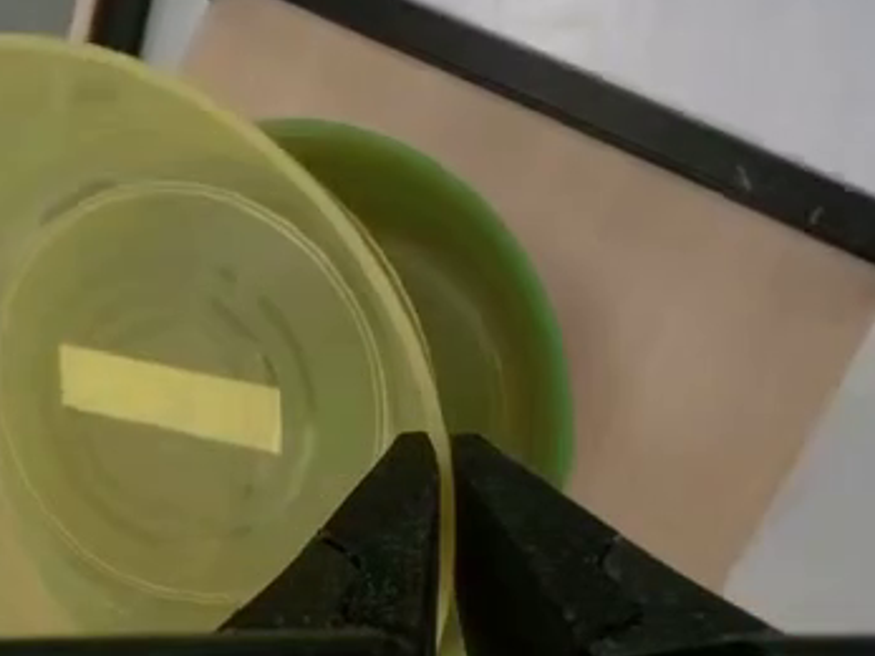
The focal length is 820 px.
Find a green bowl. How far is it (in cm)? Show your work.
Pixel: (452, 251)
Edge pixels: (354, 128), (568, 473)
Size in pixels = sqrt((568 - 354)^2 + (473 - 128)^2) = 406 px
Real size ≈ 9.2 cm
Distance = focal length * real size / size in pixels = 820 * 9.2 / 406 = 18.6 cm
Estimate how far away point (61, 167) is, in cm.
13.9
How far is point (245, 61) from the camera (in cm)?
24.1
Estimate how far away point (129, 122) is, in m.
0.13
